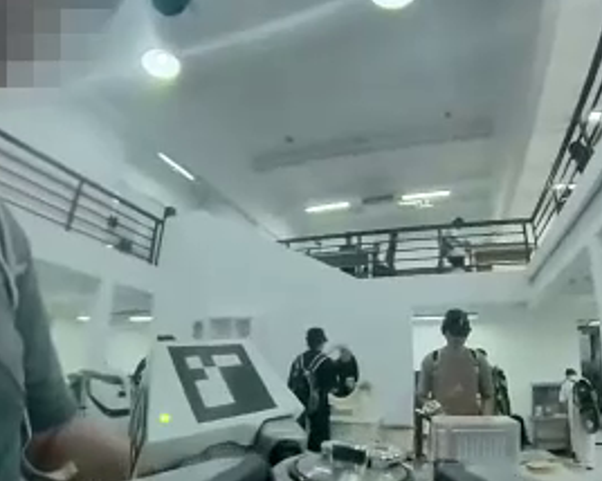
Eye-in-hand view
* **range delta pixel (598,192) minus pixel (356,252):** -3.76 metres
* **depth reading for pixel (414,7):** 3.60 metres
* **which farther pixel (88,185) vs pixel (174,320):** pixel (88,185)
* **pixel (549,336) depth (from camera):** 4.68 metres
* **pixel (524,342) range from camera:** 4.81 metres
